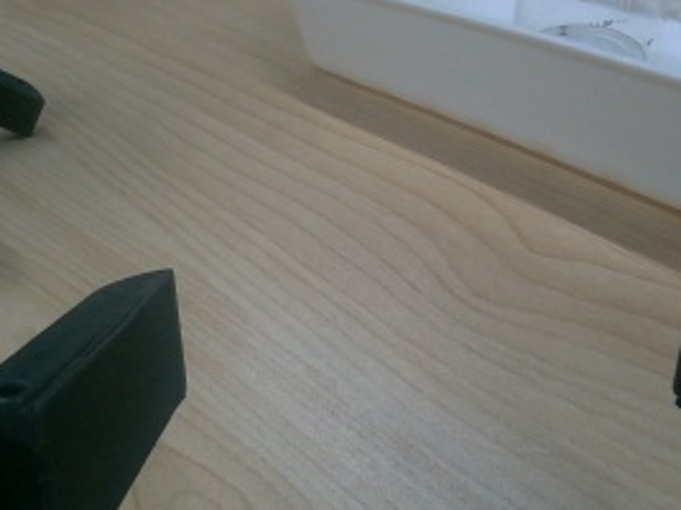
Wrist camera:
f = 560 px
<question>Is the tub at <631, 128> in excess of 30 cm from the lens? Return a boolean.</question>
<answer>False</answer>
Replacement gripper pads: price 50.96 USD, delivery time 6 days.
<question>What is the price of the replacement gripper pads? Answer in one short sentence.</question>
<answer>The replacement gripper pads cost 50.96 USD.</answer>
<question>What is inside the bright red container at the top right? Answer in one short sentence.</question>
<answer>The container at the top right is white, not red, and something clear and round is in it.</answer>
<question>what depth is the spot at pixel <644, 335> at
(in centimetres) Number only.</question>
<answer>14.5</answer>
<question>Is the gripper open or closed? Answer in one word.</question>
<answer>Open</answer>
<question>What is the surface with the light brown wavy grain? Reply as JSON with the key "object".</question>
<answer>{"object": "wooden table"}</answer>
<question>Estimate the distance between the camera and the spot at pixel <424, 495>. (in centimetres) Number only.</question>
<answer>12.7</answer>
<question>What is the depth value of the spot at pixel <340, 467>? (in centimetres) Number only.</question>
<answer>13.5</answer>
